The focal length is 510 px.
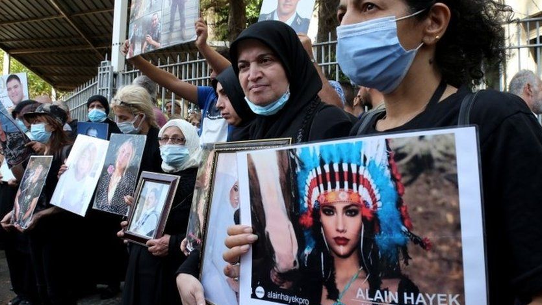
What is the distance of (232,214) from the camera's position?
168 cm

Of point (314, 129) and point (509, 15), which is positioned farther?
point (314, 129)

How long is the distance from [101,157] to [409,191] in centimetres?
346

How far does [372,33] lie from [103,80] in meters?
6.68

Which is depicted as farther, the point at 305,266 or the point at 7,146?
the point at 7,146

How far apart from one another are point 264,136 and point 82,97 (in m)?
6.99

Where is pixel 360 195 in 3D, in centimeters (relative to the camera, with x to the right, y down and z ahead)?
(19, 9, 108)

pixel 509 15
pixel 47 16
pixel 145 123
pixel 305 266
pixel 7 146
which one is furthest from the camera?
pixel 47 16

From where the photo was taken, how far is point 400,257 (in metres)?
1.01

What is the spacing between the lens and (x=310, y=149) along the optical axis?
3.85 ft

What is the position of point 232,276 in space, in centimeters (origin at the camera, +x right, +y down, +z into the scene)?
(-11, 37, 153)

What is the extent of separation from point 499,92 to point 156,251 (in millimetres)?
2524

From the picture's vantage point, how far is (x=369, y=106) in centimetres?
466

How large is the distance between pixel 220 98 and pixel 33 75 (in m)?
32.2

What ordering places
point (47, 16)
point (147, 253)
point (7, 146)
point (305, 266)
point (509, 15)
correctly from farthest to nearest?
point (47, 16) → point (7, 146) → point (147, 253) → point (509, 15) → point (305, 266)

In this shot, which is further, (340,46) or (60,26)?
(60,26)

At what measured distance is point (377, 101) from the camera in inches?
116

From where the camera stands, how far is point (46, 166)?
451 cm

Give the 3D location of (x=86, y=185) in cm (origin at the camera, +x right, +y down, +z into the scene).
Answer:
(-145, 26, 404)

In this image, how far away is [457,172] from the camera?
0.94m

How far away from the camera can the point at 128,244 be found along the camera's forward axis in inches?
145

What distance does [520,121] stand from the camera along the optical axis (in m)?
1.00

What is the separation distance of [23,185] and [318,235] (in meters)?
4.26
